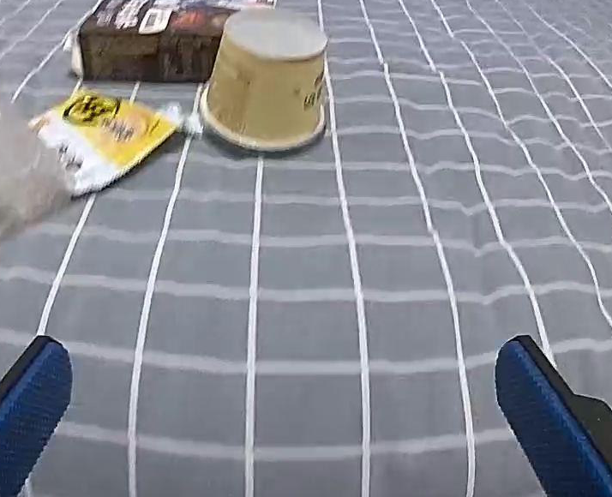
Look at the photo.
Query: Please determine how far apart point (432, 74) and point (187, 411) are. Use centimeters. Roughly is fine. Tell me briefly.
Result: Between point (432, 74) and point (187, 411), the distance is 35 centimeters.
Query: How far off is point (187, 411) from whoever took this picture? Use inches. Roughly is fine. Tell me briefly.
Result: Point (187, 411) is at a depth of 8 inches.
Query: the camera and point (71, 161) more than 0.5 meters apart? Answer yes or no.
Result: no
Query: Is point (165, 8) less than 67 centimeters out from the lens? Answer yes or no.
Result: yes
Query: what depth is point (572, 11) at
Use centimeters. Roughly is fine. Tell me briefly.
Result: From where the picture was taken, point (572, 11) is about 65 centimeters away.
